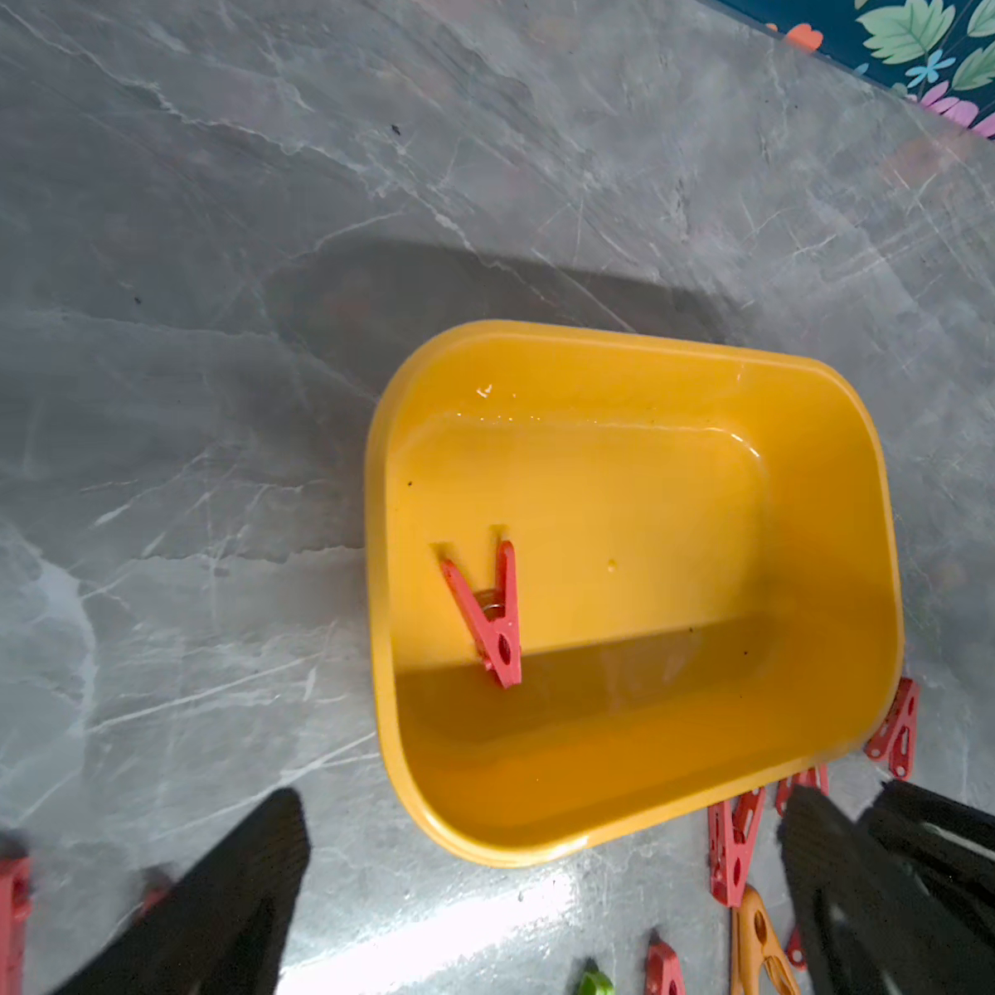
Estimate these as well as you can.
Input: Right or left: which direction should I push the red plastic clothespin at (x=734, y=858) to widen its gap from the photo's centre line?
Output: right
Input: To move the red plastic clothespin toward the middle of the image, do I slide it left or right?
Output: left
